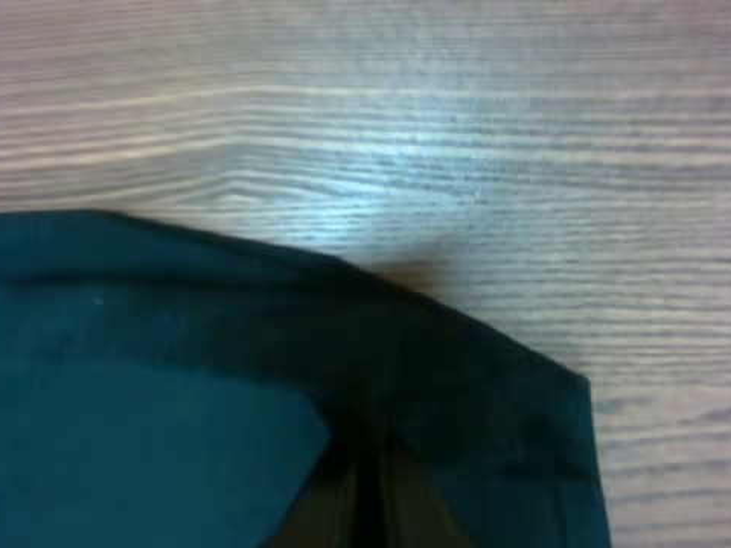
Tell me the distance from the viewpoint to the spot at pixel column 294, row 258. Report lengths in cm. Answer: Somewhere near 19.3 centimetres.
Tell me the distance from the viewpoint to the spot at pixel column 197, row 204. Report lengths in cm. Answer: Somewhere near 19.6 centimetres.
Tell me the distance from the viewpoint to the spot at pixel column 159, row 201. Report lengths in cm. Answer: Somewhere near 19.7 centimetres.
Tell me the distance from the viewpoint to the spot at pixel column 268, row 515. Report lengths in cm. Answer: Somewhere near 19.7 centimetres.
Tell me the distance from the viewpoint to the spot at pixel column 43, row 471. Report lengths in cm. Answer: Somewhere near 20.5 centimetres.
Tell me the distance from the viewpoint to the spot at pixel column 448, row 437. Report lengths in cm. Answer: Somewhere near 18.4 centimetres.
